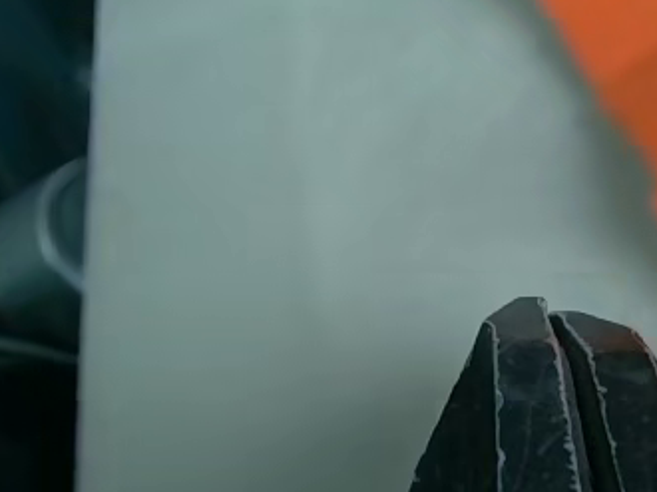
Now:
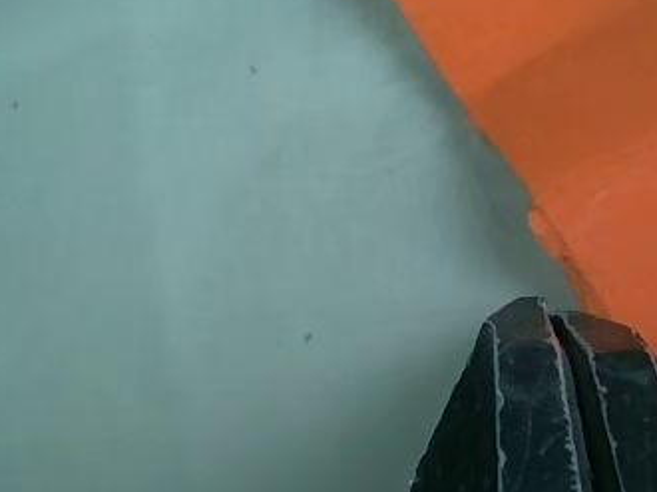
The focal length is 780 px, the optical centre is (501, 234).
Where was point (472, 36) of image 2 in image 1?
[604, 26]
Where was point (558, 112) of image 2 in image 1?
out of view
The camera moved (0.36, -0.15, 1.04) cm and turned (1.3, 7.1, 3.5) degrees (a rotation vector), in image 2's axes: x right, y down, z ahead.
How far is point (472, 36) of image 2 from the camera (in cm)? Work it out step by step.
In image 1: (604, 26)
Lens distortion: small
Corrected for the turn = (604, 26) rotated by (-1.3, -7.1, -3.5) degrees = (494, 43)
Parallax in x = 494 − 472 = 22 px
Pixels from centre = 494 − 501 = -7 px
Depth = (focal length × move right − pixels from centre × move ahead) ÷ parallax = (780 × 0.36 − (-7) × 1.04) ÷ 22 = (280.8 − (-7.28)) ÷ 22 = 288.08 ÷ 22 = 13.1 cm
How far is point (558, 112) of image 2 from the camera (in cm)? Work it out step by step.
In image 1: out of view, so can't triangulate
Depth ≈ 11.8 cm
